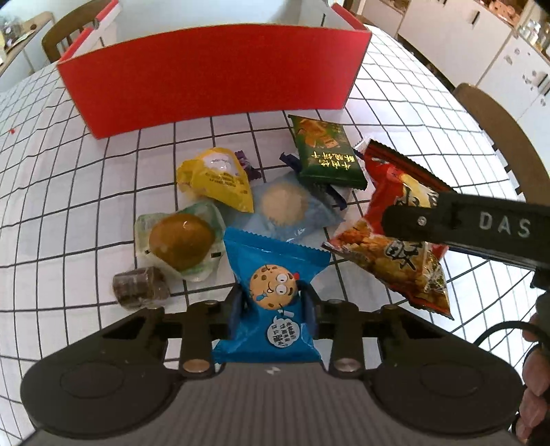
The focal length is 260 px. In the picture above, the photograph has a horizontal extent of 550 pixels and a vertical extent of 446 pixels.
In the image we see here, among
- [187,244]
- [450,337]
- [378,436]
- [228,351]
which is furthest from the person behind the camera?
[187,244]

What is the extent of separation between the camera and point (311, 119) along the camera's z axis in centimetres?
21.3

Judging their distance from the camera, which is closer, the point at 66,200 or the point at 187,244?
the point at 187,244

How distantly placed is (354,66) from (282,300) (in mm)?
220

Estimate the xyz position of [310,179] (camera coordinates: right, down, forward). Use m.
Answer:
(0.028, -0.035, 0.183)

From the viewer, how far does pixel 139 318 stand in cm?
8.1

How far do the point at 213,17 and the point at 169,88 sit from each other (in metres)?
0.208

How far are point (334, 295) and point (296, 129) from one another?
138mm

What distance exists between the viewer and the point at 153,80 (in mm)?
177

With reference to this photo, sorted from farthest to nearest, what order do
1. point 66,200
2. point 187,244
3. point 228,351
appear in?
point 66,200 > point 187,244 > point 228,351

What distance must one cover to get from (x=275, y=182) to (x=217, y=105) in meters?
0.104

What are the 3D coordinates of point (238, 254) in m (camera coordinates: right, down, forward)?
(-0.019, 0.015, 0.146)

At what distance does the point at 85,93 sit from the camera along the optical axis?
0.160 m

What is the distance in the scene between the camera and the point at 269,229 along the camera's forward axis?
189 millimetres

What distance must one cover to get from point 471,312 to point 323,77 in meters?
0.275

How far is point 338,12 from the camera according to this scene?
19.8 cm

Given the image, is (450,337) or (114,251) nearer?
(450,337)

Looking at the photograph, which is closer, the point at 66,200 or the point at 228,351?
the point at 228,351

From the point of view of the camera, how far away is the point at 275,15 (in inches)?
11.63

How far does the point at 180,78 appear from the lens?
185mm

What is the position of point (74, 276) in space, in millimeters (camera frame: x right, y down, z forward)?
(-166, 40, 167)

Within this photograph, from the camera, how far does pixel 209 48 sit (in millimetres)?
161
